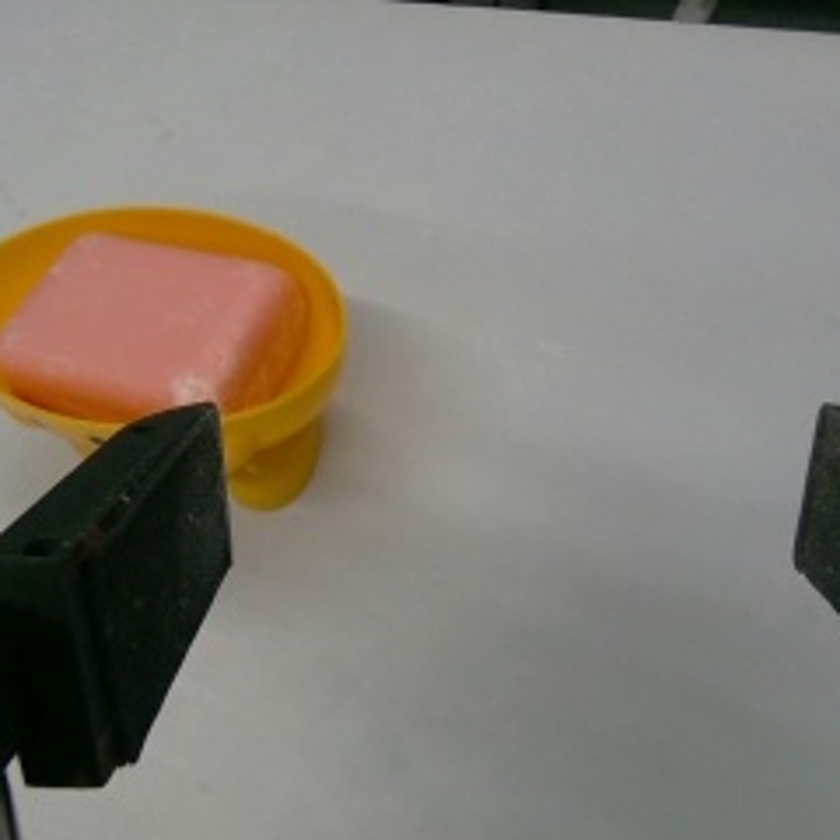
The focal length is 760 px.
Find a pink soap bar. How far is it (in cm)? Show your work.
Location: (155, 327)
Opposite edges: (18, 312), (293, 361)
Size in pixels = sqrt((293 - 18)^2 + (361 - 312)^2) = 279 px
True size: about 7.8 cm
Distance from the camera = focal length * true size / size in pixels = 760 * 7.8 / 279 = 21.2 cm
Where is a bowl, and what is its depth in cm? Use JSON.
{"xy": [274, 428], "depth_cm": 19.2}
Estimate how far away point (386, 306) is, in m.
0.27
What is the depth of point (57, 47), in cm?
40.4
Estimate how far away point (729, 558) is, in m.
0.20
